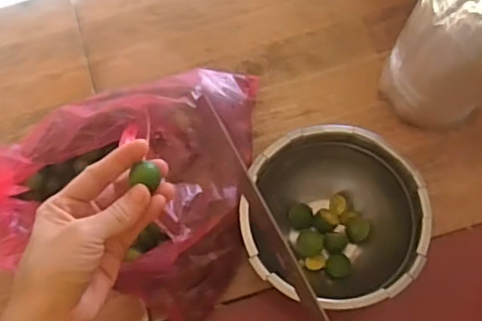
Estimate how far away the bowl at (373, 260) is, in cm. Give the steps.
Edge pixels: (239, 218), (432, 218)
Actual size ≈ 17.7 cm
Size in pixels = 432 − 239 = 193 px
Focal length ≈ 560 px
Distance from the camera = focal length × actual size / size in pixels = 560 × 17.7 / 193 = 51.4 cm
